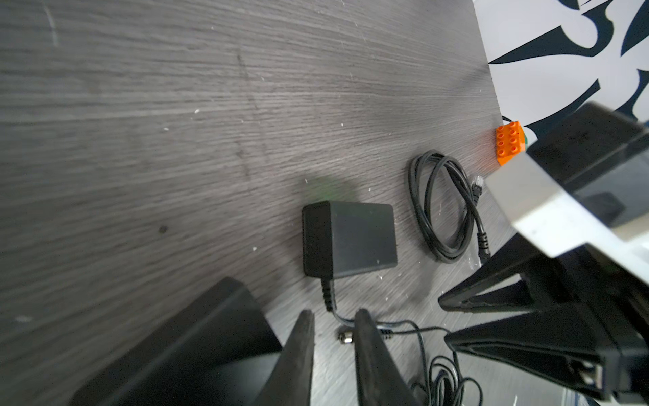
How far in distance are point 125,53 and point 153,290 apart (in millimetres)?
84

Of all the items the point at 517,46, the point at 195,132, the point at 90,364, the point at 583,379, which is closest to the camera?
the point at 90,364

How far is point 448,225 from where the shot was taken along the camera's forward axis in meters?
0.23

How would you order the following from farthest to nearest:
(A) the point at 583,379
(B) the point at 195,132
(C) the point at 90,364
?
(A) the point at 583,379 > (B) the point at 195,132 > (C) the point at 90,364

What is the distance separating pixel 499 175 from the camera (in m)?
0.10

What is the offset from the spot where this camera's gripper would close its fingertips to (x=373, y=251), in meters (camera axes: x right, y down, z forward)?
(0.022, -0.023, 0.024)

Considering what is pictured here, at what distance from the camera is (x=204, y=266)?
0.09 m

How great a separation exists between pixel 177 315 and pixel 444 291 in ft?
0.69

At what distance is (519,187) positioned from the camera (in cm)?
9.3

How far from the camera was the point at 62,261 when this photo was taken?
70mm

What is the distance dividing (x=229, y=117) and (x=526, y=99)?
1.895 ft

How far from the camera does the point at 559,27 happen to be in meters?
0.40

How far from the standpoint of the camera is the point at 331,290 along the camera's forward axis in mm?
113

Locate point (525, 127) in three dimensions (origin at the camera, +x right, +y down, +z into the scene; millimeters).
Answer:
(397, -129, 465)

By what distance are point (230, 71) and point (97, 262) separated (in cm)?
9.0

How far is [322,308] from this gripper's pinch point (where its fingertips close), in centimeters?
3.2

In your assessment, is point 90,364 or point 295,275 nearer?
point 90,364

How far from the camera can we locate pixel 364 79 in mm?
181

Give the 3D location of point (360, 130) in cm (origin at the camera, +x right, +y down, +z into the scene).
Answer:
(2.1, -4.4, 16.8)

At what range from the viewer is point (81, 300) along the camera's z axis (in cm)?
7.1

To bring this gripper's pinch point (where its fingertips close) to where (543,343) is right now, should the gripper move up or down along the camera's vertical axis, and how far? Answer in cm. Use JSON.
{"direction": "down", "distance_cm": 2.0}

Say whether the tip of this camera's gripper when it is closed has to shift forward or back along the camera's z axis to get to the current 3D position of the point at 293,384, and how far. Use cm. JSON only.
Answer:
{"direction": "back", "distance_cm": 3.5}

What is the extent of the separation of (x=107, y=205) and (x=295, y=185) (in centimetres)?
7.5

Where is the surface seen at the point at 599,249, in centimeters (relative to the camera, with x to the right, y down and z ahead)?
(10.2, 2.0, 8.6)

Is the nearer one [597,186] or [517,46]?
[597,186]

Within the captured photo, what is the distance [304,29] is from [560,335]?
21.3 cm
